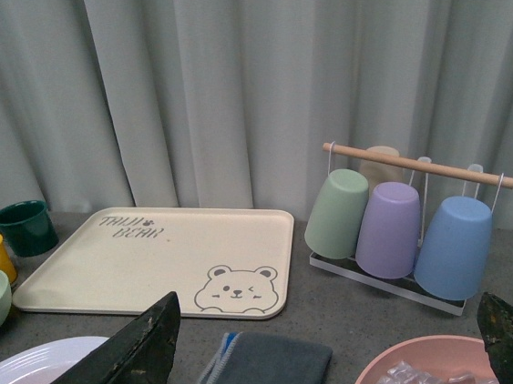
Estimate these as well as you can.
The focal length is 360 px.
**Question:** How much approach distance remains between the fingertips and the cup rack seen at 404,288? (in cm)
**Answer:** In the pointing direction, the distance still to close between the jaws and the cup rack seen at 404,288 is 31.1 centimetres.

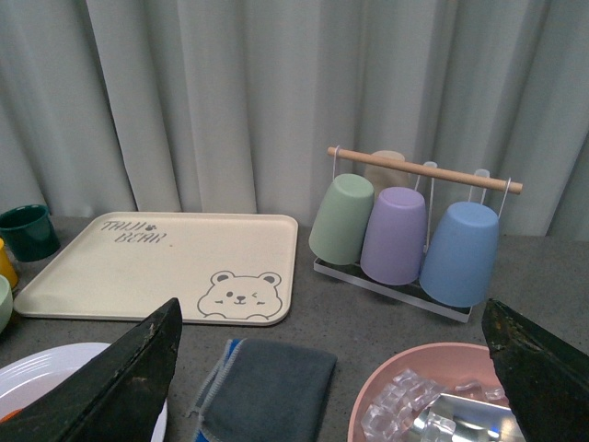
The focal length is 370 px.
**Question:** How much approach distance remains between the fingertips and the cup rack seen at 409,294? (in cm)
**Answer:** In the pointing direction, the distance still to close between the jaws and the cup rack seen at 409,294 is 31.0 centimetres.

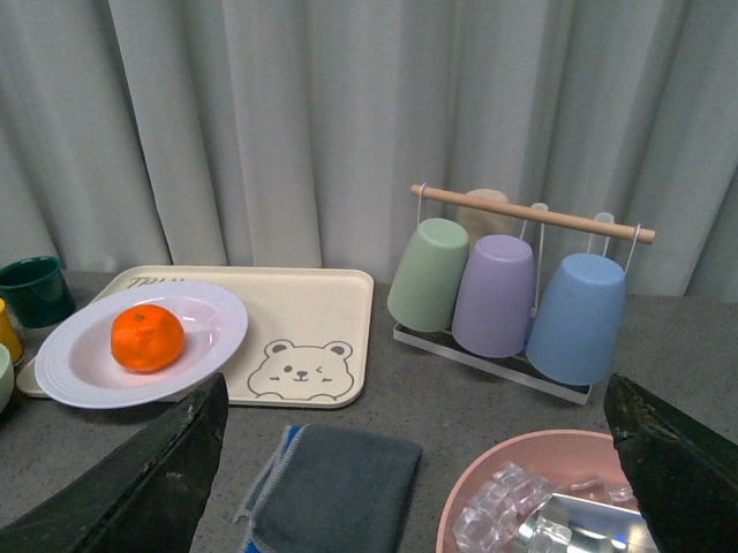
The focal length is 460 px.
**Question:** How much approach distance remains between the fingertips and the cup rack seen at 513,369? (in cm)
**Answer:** In the pointing direction, the distance still to close between the jaws and the cup rack seen at 513,369 is 31.2 centimetres.

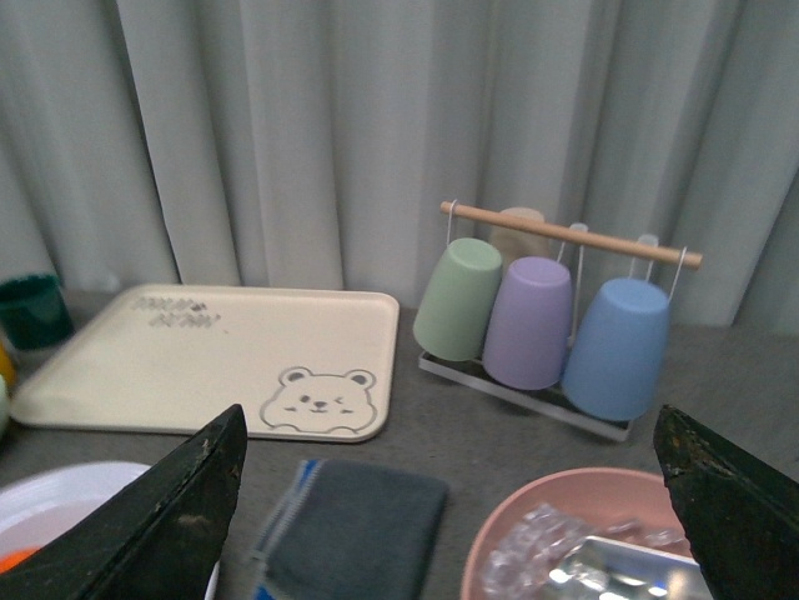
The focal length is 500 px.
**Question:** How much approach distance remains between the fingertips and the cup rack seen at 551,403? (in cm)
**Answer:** In the pointing direction, the distance still to close between the jaws and the cup rack seen at 551,403 is 30.8 centimetres.

